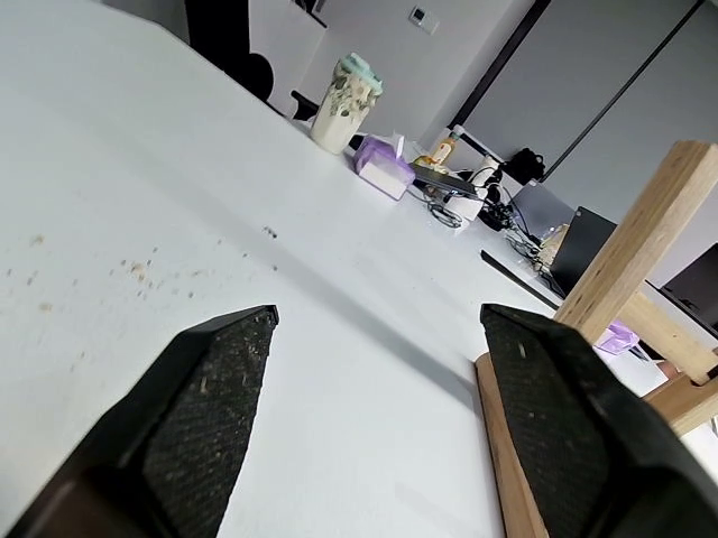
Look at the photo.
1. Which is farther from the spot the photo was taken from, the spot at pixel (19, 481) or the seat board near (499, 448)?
The seat board near (499, 448).
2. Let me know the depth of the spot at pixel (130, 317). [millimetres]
155 mm.
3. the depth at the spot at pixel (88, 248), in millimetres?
169 mm.
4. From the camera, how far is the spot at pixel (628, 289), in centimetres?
23.3 cm.
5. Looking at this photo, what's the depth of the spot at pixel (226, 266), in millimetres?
220 mm.
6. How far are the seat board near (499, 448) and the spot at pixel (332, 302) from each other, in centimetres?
15.6 cm.
